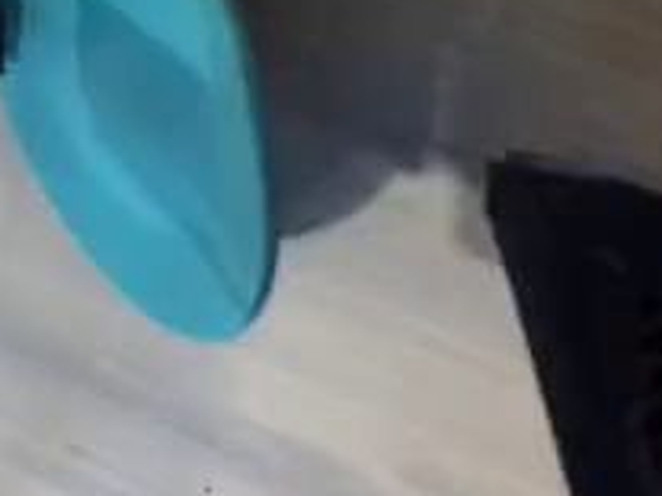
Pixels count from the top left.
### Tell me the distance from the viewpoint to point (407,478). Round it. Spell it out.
eleven inches

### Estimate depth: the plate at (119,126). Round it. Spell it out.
nine inches

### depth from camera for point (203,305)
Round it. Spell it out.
nine inches

